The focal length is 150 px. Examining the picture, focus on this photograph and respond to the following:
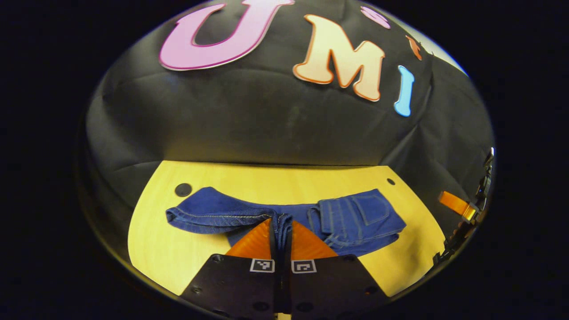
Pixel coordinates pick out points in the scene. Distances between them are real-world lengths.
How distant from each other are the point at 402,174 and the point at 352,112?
28.71 inches

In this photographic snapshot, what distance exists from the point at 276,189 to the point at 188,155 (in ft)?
0.951

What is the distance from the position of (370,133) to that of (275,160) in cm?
39.4

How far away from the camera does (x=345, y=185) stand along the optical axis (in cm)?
47.3

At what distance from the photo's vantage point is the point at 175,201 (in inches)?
10.96

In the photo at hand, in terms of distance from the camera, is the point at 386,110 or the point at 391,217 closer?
the point at 391,217

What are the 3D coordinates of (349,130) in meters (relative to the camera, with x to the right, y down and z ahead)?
(0.223, -0.129, 0.435)

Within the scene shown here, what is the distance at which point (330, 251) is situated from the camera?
0.082 meters

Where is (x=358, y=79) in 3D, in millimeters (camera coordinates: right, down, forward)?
(219, -276, 304)

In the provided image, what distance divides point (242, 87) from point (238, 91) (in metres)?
0.015

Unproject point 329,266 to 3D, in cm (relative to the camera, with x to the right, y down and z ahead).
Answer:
(2.7, 6.9, 6.0)

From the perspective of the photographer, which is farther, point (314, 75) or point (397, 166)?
point (397, 166)

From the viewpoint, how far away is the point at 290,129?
37.4cm

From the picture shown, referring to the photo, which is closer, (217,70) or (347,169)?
(217,70)

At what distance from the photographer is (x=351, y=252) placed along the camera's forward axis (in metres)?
0.235

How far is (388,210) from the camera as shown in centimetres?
33.9

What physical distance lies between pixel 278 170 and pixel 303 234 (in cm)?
37.5

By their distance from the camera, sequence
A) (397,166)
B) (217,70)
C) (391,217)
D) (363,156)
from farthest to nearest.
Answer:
(397,166)
(363,156)
(391,217)
(217,70)

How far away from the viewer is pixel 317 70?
0.879ft

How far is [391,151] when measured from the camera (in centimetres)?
64.6

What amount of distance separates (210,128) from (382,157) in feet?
2.615

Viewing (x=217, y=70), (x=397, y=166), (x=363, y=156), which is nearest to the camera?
(x=217, y=70)

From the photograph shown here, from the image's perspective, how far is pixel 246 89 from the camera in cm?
27.4
